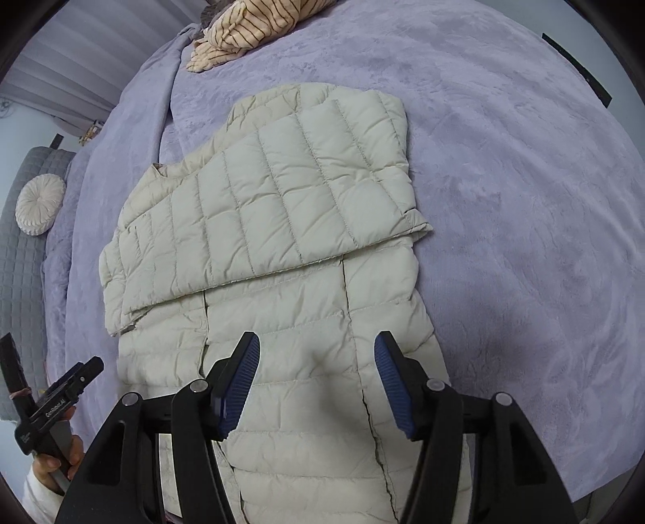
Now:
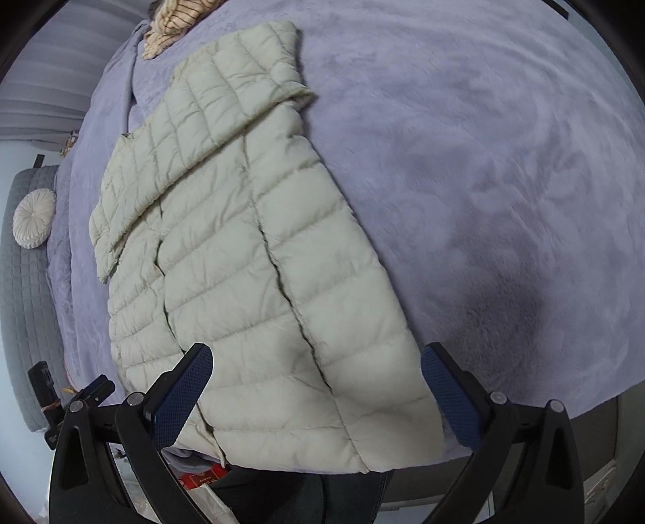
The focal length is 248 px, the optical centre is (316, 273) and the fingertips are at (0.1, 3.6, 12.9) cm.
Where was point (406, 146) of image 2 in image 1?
[512, 334]
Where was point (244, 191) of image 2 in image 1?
[348, 350]
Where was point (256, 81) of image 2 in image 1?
[357, 178]
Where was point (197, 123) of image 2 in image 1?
[275, 215]
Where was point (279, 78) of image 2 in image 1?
[397, 196]
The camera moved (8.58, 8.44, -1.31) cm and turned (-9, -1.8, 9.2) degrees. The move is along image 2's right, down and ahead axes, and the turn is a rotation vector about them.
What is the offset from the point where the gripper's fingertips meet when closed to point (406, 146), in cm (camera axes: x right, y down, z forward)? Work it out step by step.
Match in image 1: (512, 334)
Lens distortion: too large to triangulate
Estimated depth ≈ 14.3 cm
Right of the camera ≈ 6.0 cm
Down from the camera ≈ -8.6 cm
From the fingertips = (right, down, depth) - fingertips = (6.0, -8.6, 14.3) - (0.1, 3.6, 12.9) = (5.9, -12.2, 1.4) cm
Between the fingers? no
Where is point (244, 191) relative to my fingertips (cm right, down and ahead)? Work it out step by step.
Match in image 1: (348, 350)
Lens distortion: small
Corrected for the turn = (348, 350) rotated by (9, 1.8, -9.2) degrees = (363, 303)
Parallax in x = 363 - 244 = 119 px
Pixels from centre = 363 - 316 = 47 px
Depth = (focal length · move right - pixels from centre · move ahead) / parallax = (248 · 8.58 - 47 · (-1.31)) / 119 = (2127.84 - (-61.57)) / 119 = 2189.41 / 119 = 18.4 cm
Right of the camera ≈ -5.8 cm
Down from the camera ≈ -6.6 cm
From the fingertips = (right, down, depth) - fingertips = (-5.8, -6.6, 18.4) - (0.1, 3.6, 12.9) = (-5.9, -10.2, 5.5) cm
Between the fingers? no
